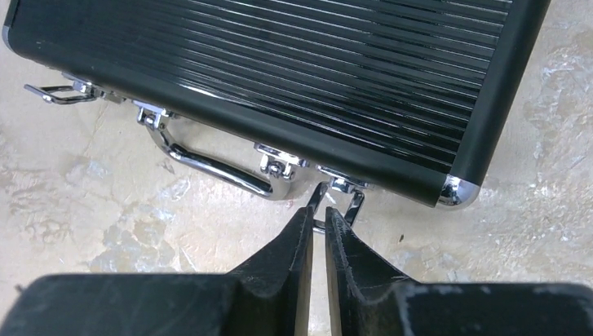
What is the distance between the camera and the surface at (418, 5)? 0.148 meters
Identify whichever of the surface at (45, 30) and the surface at (172, 240) lies farther from the camera. The surface at (172, 240)
Does the surface at (548, 148) fall at a range of less than 0.3 meters from the camera? (yes/no) Yes
Between the surface at (395, 53) and the surface at (247, 110), what's closest to the camera? The surface at (395, 53)
Find the distance between the surface at (95, 139) and the camera. 0.293 meters
